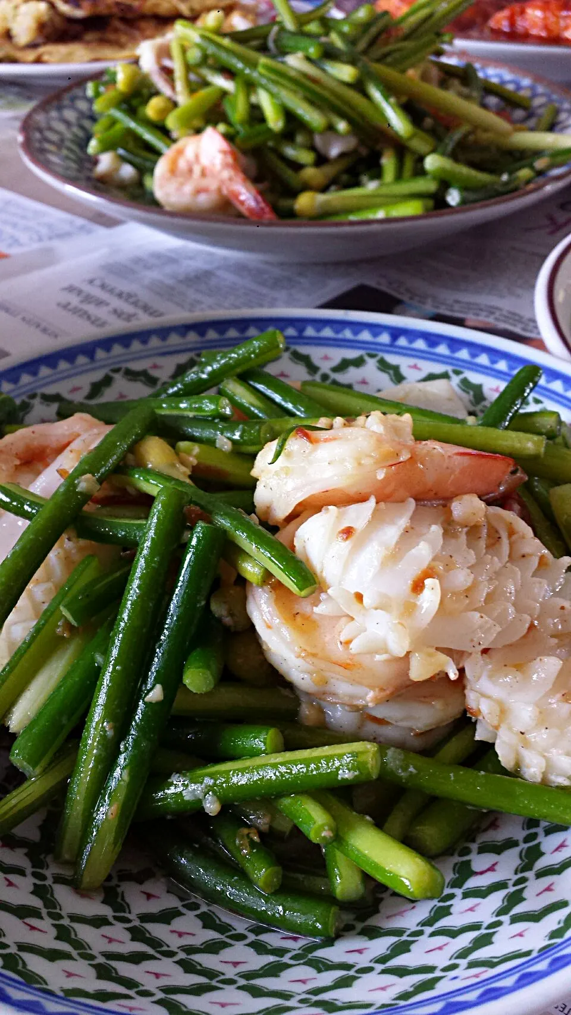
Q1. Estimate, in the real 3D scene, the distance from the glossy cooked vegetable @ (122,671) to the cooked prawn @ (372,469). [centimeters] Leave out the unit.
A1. 5.2

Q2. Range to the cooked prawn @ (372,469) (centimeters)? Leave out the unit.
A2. 22.4

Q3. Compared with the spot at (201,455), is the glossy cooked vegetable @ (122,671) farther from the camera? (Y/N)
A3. N

